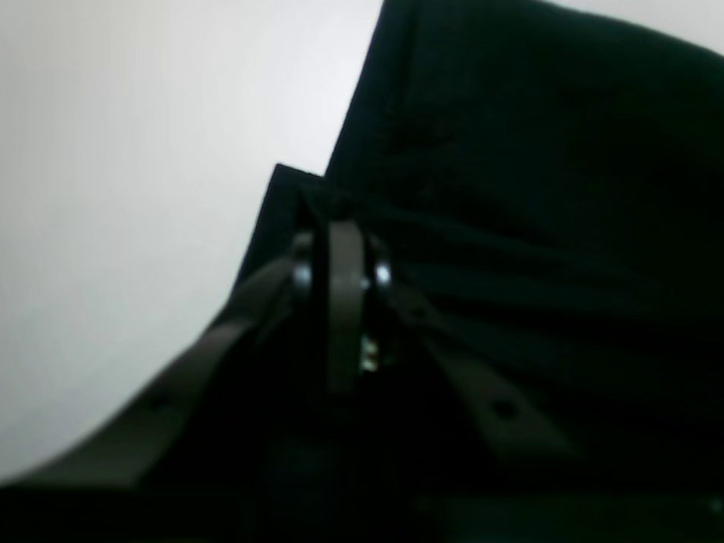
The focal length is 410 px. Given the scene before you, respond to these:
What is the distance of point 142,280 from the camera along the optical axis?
12.7 cm

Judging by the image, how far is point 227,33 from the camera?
5.34 inches

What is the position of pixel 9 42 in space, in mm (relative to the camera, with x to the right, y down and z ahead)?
(-122, -79, 131)

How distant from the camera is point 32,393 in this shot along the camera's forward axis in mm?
122

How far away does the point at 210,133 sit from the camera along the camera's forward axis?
0.132m

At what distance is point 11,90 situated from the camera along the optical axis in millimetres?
130

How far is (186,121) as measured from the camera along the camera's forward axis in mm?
132

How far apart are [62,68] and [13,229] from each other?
0.188 ft

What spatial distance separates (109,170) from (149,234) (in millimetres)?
26

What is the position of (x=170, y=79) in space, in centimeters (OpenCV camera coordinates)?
(-6.5, -6.5, 13.3)

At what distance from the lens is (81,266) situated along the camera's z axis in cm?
12.6

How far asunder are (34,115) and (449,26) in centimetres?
14.5

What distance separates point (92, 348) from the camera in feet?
0.408

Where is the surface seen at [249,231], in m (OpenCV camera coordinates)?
(-0.037, -0.013, 0.131)

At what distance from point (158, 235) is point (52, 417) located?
2.63 inches

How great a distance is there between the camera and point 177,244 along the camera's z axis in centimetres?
12.9

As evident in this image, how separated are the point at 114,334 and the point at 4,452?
51mm

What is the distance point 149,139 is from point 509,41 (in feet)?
0.421
